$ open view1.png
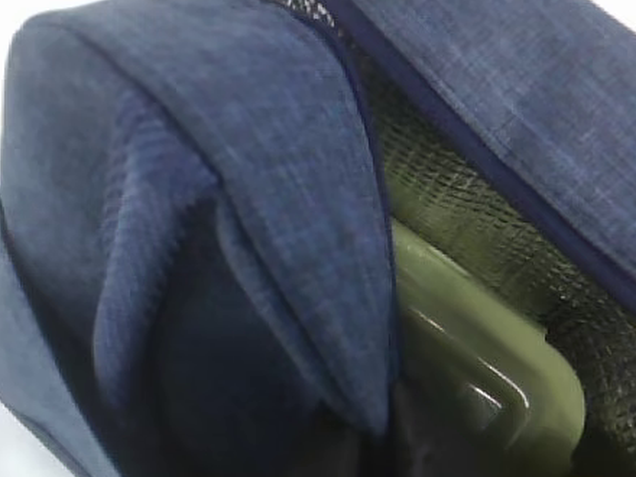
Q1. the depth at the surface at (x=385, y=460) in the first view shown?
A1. 95 mm.

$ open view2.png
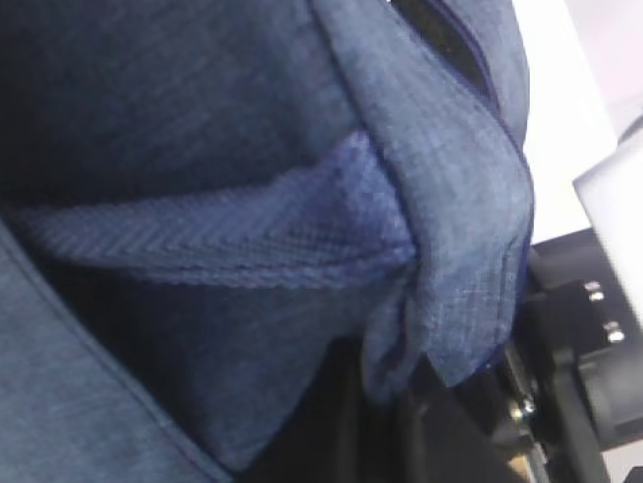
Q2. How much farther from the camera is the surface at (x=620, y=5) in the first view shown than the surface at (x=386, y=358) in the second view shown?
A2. 298 mm.

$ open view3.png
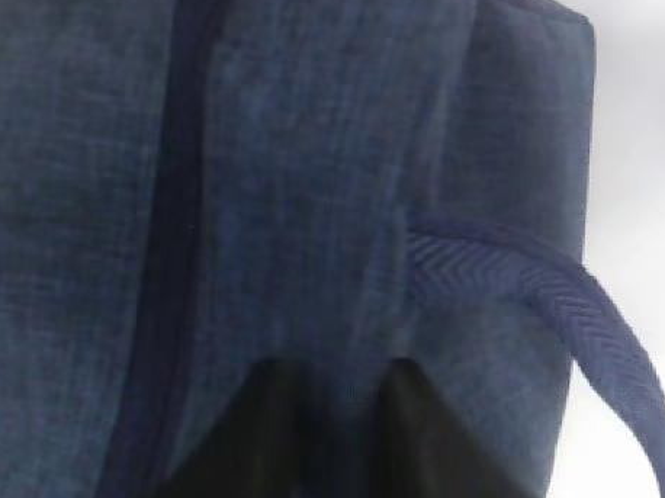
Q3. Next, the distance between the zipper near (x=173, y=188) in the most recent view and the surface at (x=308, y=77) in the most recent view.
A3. 28 mm.

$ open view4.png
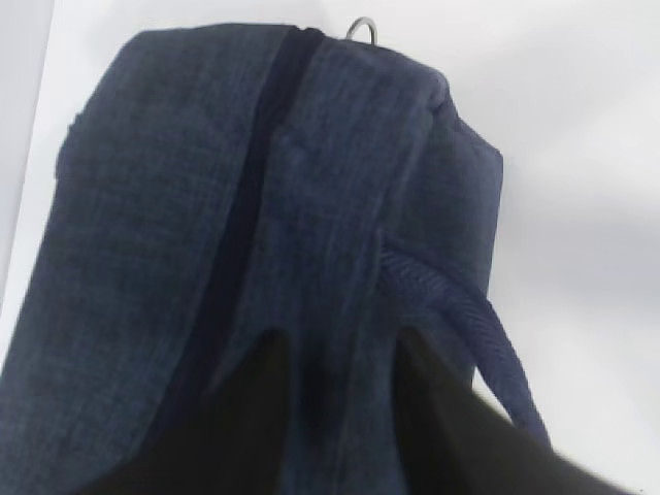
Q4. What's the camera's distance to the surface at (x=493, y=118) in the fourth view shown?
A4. 238 mm.

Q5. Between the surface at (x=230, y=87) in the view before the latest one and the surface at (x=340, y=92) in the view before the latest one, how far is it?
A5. 17 mm.

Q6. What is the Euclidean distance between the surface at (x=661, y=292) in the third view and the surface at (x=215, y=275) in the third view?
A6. 148 mm.

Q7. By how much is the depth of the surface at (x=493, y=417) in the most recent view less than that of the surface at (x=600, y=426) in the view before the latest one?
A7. 136 mm.

